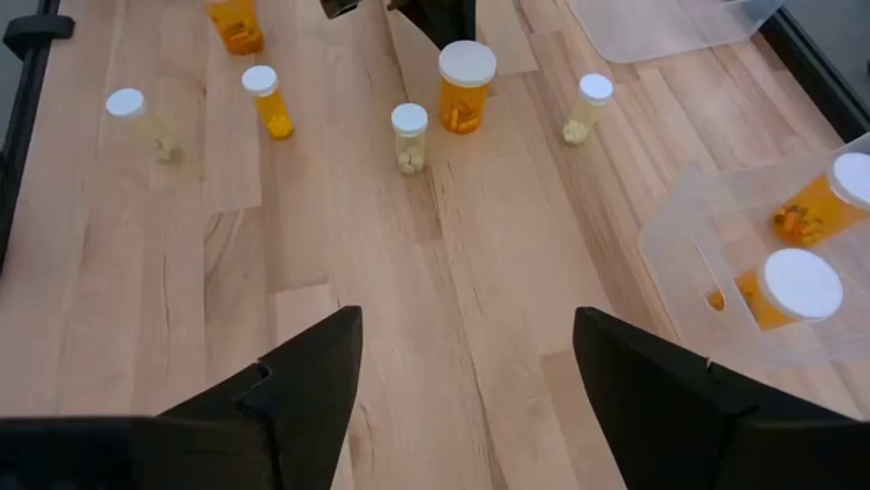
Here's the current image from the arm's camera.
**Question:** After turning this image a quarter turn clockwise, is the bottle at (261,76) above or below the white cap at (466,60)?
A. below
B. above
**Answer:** B. above

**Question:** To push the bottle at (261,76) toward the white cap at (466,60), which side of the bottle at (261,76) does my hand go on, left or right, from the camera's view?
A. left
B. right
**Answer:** A. left

